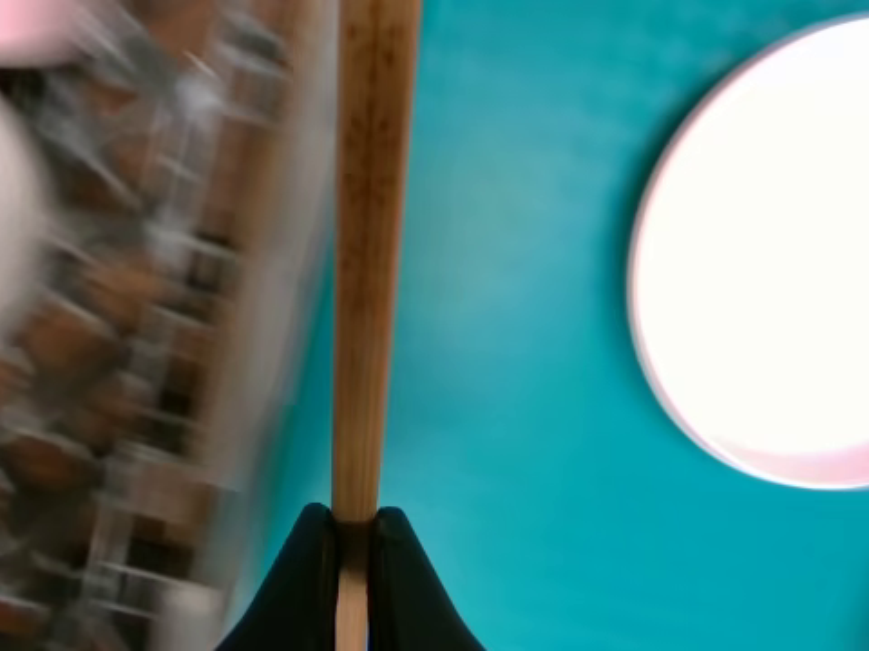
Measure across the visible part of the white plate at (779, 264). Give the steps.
True span ≈ 17.7 cm
Opposite edges: (779, 46), (779, 481)
Span in pixels = 481 − 46 = 435 px
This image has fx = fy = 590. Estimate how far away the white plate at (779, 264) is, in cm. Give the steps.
Depth = focal length × true span ÷ span in pixels = 590 × 17.7 ÷ 435 = 24.0 cm
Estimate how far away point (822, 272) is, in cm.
24.4
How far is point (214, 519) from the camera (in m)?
0.256
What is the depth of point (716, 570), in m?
0.273
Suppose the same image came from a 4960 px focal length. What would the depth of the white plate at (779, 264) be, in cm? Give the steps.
Depth = focal length × true span ÷ span in pixels = 4960 × 17.7 ÷ 435 = 201.8 cm
